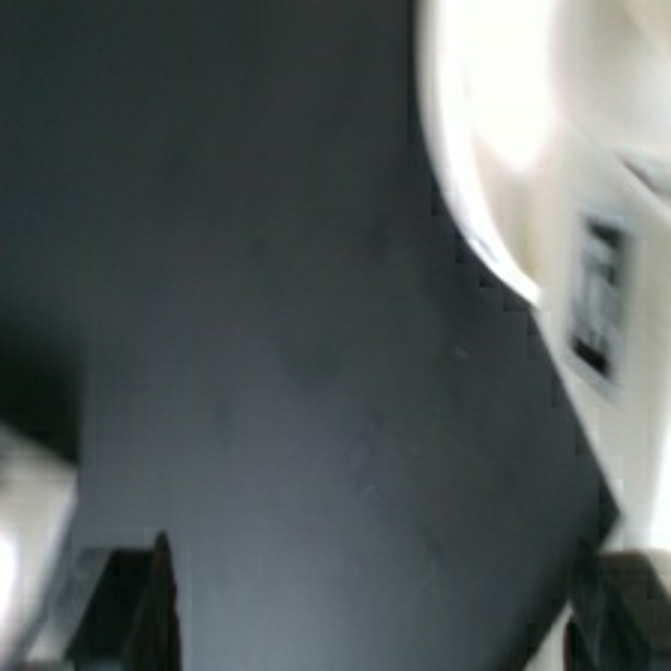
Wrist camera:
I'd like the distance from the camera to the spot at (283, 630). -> ~195 millimeters.
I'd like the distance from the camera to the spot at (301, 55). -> ~170 millimeters.
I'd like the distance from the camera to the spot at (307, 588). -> ~193 millimeters.
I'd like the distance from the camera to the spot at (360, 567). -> ~192 millimeters.
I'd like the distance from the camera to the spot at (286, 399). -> ~184 millimeters.
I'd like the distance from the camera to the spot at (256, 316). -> ~181 millimeters.
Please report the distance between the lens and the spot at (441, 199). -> ~176 millimeters.
